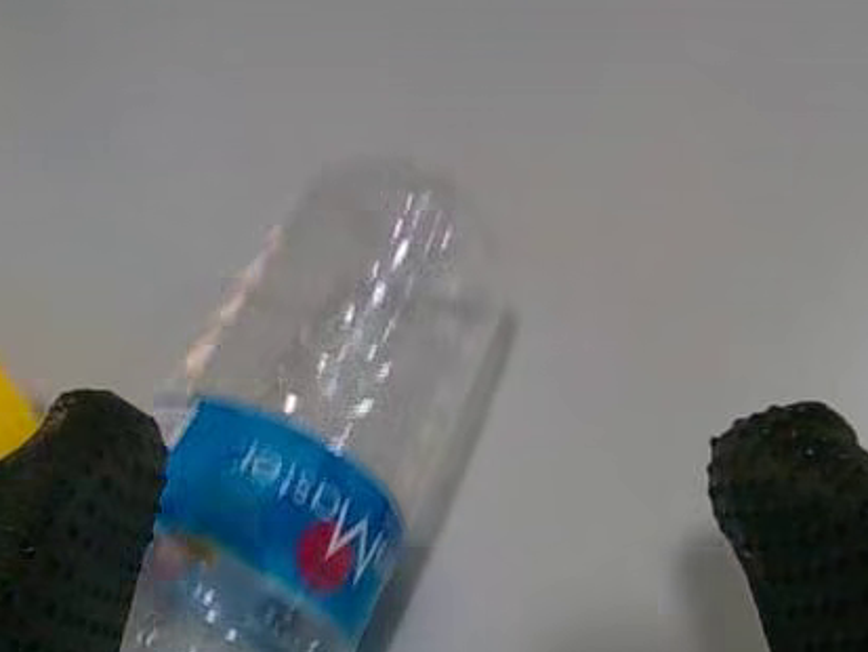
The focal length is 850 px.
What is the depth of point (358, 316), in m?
0.169
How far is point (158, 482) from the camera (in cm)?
9.8
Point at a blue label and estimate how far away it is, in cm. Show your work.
Pixel: (255, 484)
Edges: (252, 564), (322, 444)
Apparent size = √((322 - 252)² + (564 - 444)²) = 139 px
Physical size ≈ 2.1 cm
Depth = focal length × physical size / apparent size = 850 × 2.1 / 139 = 12.8 cm
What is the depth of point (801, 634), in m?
0.083
